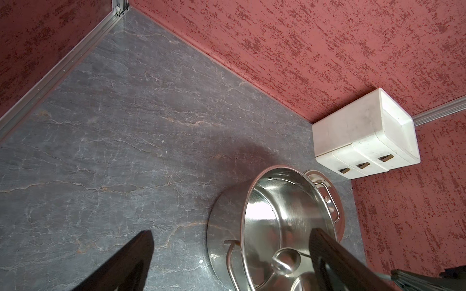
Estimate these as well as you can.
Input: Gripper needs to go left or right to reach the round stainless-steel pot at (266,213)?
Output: right
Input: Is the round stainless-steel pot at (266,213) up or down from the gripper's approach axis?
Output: down
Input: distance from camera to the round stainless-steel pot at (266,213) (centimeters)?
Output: 49.4 cm
